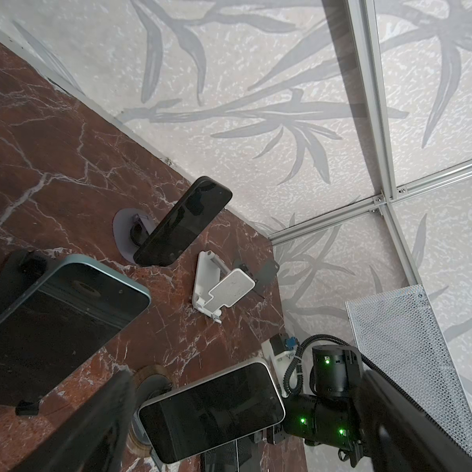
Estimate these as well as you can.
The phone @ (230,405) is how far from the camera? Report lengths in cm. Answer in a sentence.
The depth of the phone @ (230,405) is 27.8 cm.

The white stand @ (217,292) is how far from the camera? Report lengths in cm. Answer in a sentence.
The depth of the white stand @ (217,292) is 45.9 cm.

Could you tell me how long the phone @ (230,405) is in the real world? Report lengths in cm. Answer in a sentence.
The span of the phone @ (230,405) along its longest direction is 14.6 cm.

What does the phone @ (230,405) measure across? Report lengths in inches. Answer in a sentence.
The real-world width of the phone @ (230,405) is close to 2.9 in.

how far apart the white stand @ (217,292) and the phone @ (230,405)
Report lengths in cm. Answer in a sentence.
A string stretched from the white stand @ (217,292) to the phone @ (230,405) would measure 19.9 cm.

